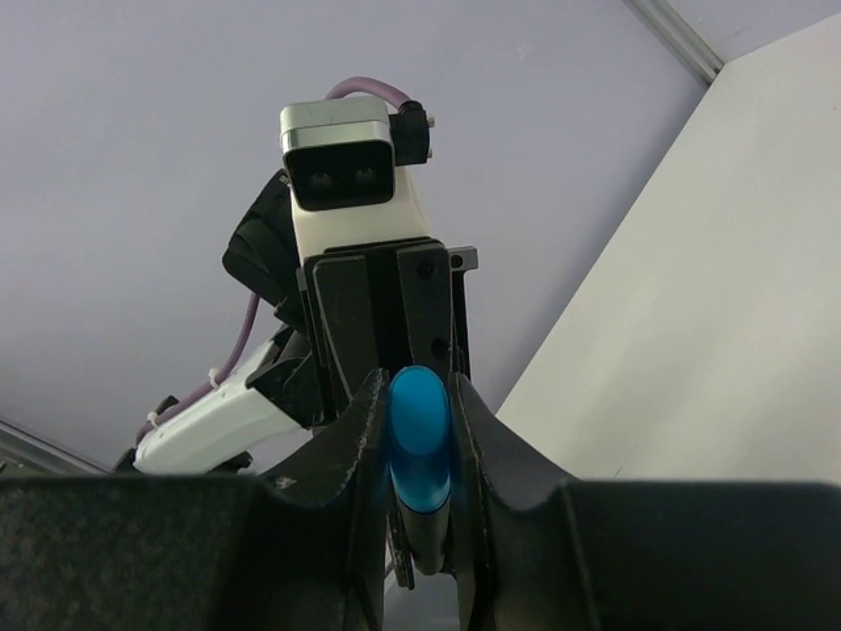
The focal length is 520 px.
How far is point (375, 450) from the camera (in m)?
0.093
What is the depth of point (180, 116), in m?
0.664
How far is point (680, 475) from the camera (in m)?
0.447
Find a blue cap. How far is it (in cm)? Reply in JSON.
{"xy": [418, 401], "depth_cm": 12.6}
